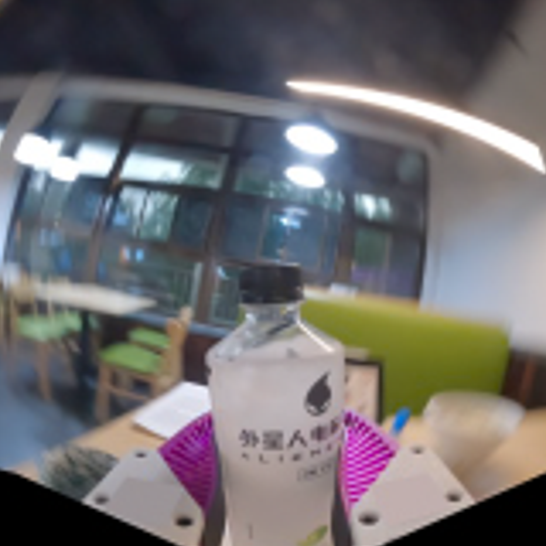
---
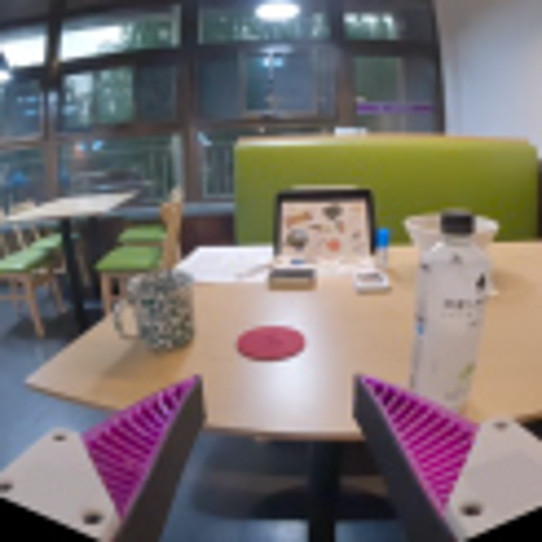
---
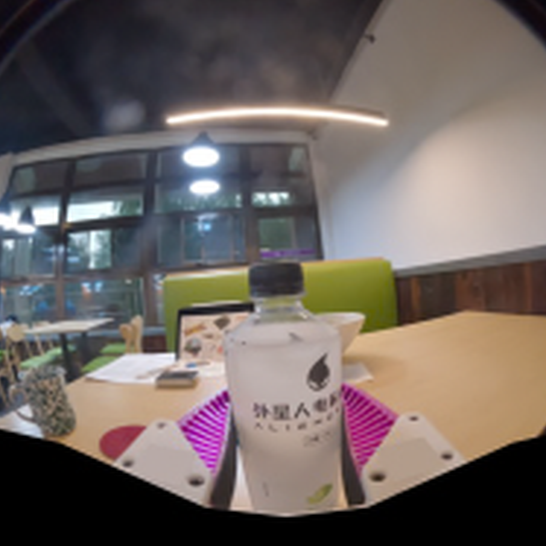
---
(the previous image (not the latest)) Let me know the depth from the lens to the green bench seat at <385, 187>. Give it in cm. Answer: roughly 143 centimeters
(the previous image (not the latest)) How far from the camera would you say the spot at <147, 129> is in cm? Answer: roughly 313 centimeters
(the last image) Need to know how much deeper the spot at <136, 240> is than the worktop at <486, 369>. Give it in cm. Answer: roughly 259 centimeters
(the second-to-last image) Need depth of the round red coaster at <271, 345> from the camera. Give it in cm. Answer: roughly 51 centimeters
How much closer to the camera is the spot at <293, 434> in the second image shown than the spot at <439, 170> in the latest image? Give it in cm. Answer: 84 centimeters
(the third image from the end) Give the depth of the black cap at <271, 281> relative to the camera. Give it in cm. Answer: roughly 11 centimeters
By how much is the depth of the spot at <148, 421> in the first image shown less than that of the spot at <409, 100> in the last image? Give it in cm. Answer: 78 centimeters
